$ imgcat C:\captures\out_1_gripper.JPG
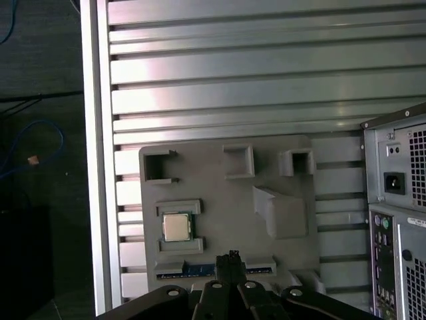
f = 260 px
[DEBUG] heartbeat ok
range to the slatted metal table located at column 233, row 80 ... 0.344 m
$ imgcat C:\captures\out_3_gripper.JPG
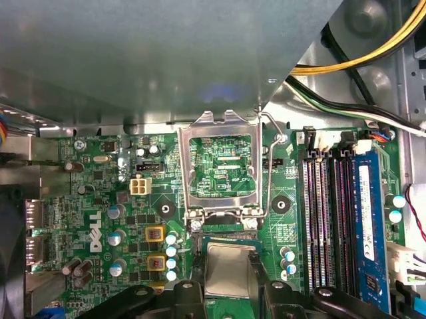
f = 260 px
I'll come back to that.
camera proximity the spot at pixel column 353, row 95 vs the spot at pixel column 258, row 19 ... the spot at pixel column 258, row 19
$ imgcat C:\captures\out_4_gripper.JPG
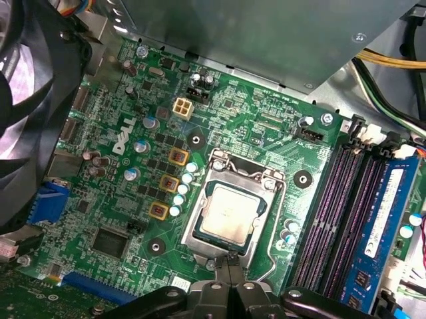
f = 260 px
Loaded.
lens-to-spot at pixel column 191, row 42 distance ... 0.173 m
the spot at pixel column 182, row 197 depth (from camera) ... 0.169 m
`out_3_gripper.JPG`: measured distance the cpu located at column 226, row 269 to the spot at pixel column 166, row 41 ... 0.138 m
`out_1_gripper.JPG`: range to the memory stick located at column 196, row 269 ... 0.320 m
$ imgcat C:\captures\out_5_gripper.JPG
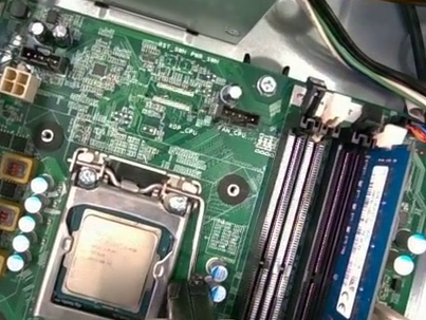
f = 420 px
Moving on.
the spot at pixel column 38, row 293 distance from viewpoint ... 0.152 m
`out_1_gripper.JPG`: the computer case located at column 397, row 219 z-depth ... 0.272 m
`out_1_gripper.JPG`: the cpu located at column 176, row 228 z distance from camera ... 0.320 m
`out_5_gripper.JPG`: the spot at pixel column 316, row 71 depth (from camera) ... 0.183 m
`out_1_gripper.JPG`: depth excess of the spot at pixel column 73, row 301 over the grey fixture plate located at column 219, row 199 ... 0.859 m
